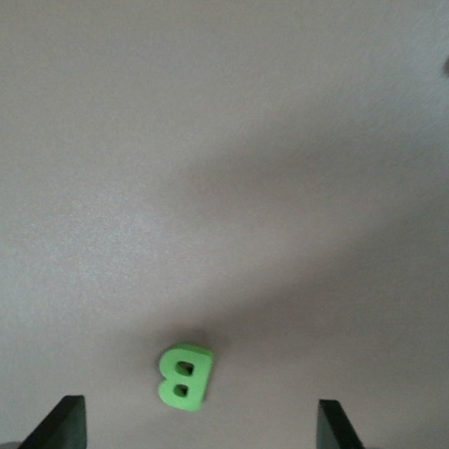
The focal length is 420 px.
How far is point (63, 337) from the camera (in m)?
0.213
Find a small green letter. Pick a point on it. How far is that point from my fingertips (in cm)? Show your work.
Where the fingertips would meet: pixel (201, 421), depth ≈ 16.4 cm
Small green letter: pixel (185, 362), depth ≈ 21.6 cm
Forward = object depth - fingertip depth = 21.6 - 16.4 = 5.2 cm
Right of the fingertips ≈ -1.2 cm
Down from the fingertips ≈ -1.1 cm
Straight-line distance = sqrt(forward^2 + right^2 + down^2) = sqrt(5.2^2 + (-1.2)^2 + (-1.1)^2) = 5.4 cm
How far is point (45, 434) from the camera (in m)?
0.122
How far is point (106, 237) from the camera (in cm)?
20.7
